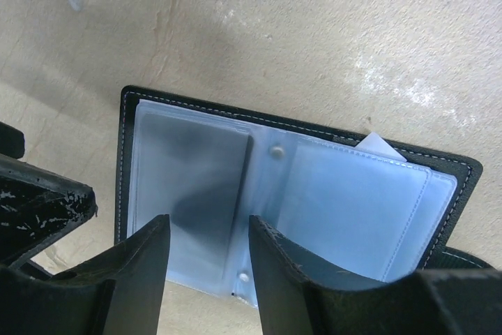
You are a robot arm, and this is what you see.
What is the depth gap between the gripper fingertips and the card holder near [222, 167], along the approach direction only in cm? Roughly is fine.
2 cm ahead.
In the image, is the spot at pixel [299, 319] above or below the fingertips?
The spot at pixel [299, 319] appears below the fingertips in the image.
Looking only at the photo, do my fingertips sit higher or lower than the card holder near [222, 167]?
The fingertips are lower in the photo.
